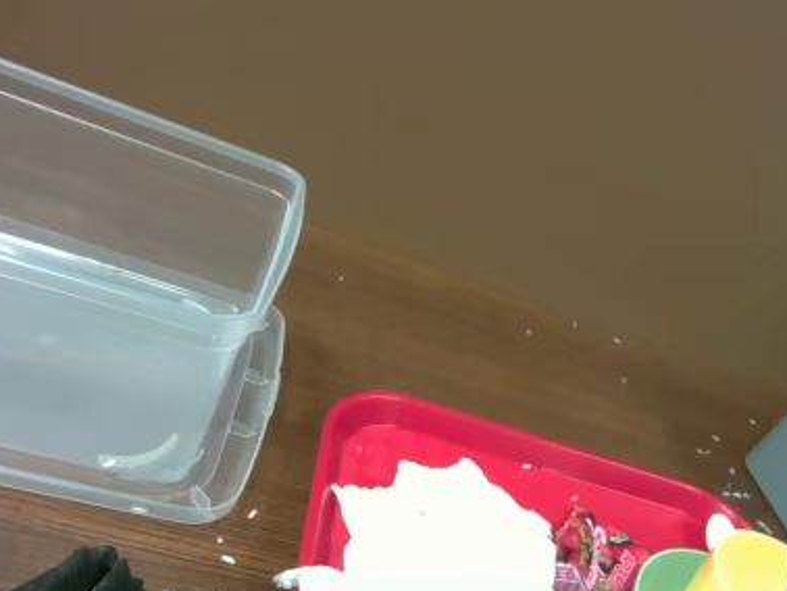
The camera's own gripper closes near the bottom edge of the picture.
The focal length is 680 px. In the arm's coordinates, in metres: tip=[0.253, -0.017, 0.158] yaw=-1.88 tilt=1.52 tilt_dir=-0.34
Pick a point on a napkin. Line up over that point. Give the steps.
Napkin: pixel (432, 560)
Where the gripper would land: below the image
Gap right in the image ≈ 0.057 m
Gap up in the image ≈ 0.163 m
Image right, in the arm's axes = (cos(yaw), sin(yaw)) = (cos(-1.88), sin(-1.88)) = (-0.304, -0.953)
Image up, in the arm's axes = (-sin(yaw), cos(yaw)) = (0.953, -0.304)
Move = gap right * image right + gap up * image up = 0.057 * (-0.304, -0.953) + 0.163 * (0.953, -0.304) = (0.138, -0.104) m
Target = tip + move = (0.253, -0.017) + (0.138, -0.104) = (0.391, -0.121) m
Length of the move = sqrt(0.138^2 + (-0.104)^2) = 0.173 m
Lined up before moving (within 0.02 m)? 0.173 >= 0.02, so no
